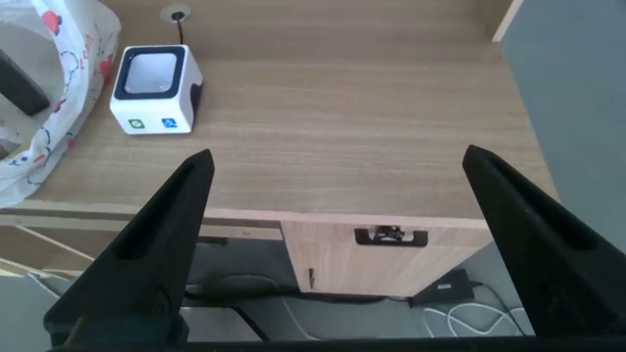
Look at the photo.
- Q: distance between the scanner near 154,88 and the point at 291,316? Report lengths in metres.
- Estimated: 0.863 m.
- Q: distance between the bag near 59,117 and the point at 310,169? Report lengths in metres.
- Estimated: 0.324 m.
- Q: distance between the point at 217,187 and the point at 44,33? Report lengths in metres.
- Estimated: 0.418 m.
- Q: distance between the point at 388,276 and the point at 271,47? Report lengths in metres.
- Estimated: 0.554 m.
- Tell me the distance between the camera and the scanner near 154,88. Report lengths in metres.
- It's about 0.414 m away.
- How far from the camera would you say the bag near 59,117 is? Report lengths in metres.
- The camera is 0.400 m from the bag near 59,117.
